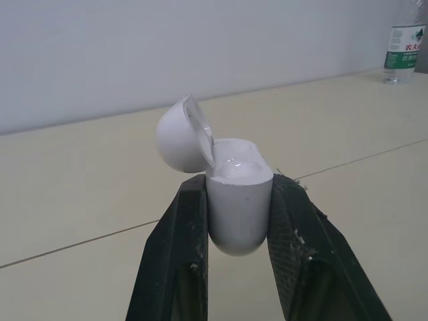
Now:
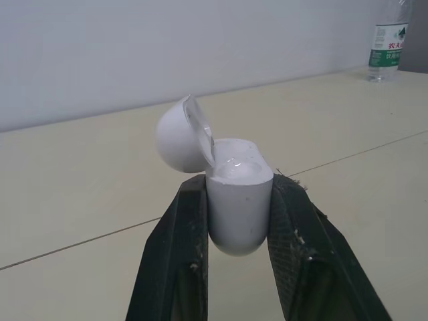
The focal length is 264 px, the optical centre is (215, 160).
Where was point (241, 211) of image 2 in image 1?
moved
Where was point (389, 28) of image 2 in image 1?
[406, 29]
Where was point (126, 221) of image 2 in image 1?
[139, 219]
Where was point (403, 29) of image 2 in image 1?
[421, 30]
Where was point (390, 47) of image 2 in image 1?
[406, 49]
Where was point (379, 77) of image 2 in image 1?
[395, 80]
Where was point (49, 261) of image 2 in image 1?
[66, 257]
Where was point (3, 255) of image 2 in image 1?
[23, 249]
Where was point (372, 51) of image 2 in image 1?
[388, 52]
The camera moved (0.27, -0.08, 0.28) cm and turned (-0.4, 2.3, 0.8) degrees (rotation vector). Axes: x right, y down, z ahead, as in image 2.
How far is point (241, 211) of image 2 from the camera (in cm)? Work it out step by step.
Match in image 1: it moved, so can't triangulate
Estimated depth ~ 7.7 cm
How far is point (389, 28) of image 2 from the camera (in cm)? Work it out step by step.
Match in image 1: (406, 29)
Lens distortion: too large to triangulate
Estimated depth ~ 60.6 cm
